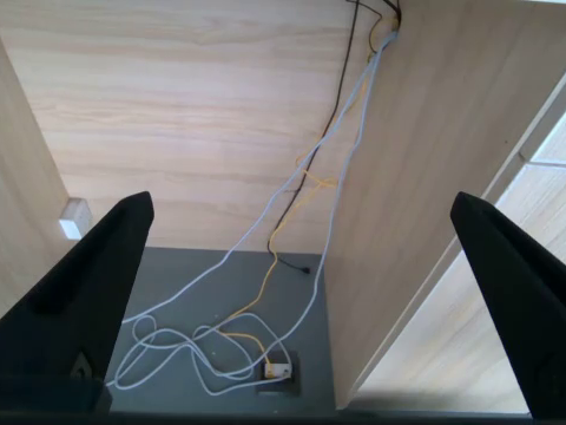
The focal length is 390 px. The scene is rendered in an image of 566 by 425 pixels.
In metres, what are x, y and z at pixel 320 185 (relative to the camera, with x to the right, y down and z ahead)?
(0.095, -0.064, 1.033)

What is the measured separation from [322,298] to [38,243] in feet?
2.392

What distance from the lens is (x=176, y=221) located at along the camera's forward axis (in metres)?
1.134

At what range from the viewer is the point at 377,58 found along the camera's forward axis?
2.490 feet

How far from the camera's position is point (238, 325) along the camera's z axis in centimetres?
107.1

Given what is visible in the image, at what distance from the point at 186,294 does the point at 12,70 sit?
658 mm

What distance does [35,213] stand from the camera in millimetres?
910

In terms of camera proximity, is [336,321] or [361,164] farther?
[336,321]

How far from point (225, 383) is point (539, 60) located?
2.993 feet

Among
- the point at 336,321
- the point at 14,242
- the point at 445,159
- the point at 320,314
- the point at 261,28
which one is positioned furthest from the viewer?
the point at 320,314

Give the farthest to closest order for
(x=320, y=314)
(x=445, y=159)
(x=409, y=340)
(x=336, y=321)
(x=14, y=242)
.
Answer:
(x=320, y=314) > (x=336, y=321) > (x=14, y=242) > (x=409, y=340) > (x=445, y=159)

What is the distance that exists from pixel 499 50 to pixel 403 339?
420mm

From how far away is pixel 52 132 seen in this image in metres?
0.925

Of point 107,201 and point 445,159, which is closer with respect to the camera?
point 445,159

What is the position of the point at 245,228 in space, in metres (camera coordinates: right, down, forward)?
(-0.106, 0.049, 1.152)

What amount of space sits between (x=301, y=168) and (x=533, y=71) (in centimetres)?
65.3

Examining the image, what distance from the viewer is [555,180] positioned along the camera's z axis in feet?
1.188

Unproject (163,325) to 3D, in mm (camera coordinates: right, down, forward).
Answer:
(-316, 300, 1057)

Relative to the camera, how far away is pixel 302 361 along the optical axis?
1031mm

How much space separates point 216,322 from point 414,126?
72.5 centimetres

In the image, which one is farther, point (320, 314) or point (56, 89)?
point (320, 314)

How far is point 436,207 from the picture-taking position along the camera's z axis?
53.3cm

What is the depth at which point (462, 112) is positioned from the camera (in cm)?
48.5
